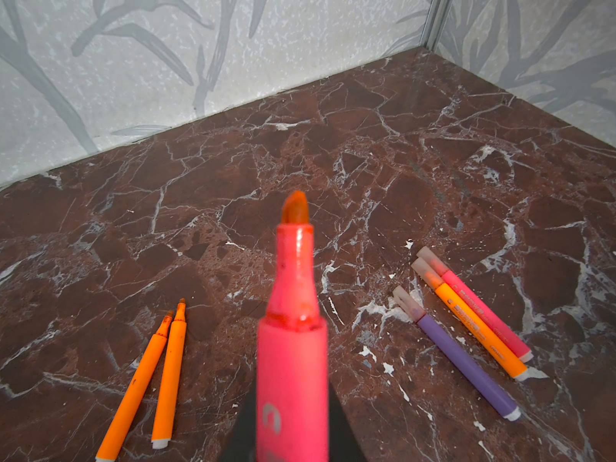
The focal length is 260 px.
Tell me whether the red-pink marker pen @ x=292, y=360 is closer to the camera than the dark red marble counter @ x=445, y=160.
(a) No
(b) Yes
b
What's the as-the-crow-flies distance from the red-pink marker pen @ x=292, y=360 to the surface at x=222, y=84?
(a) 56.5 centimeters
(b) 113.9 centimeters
a
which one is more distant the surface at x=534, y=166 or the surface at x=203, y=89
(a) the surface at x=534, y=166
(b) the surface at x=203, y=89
b
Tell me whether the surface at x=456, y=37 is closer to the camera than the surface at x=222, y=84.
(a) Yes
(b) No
b
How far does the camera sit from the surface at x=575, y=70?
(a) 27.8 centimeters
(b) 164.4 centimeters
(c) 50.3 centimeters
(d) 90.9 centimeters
c
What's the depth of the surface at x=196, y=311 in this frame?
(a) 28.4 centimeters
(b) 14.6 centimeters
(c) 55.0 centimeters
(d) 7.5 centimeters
a
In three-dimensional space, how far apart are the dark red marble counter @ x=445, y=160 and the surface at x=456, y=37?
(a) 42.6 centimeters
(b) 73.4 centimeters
a
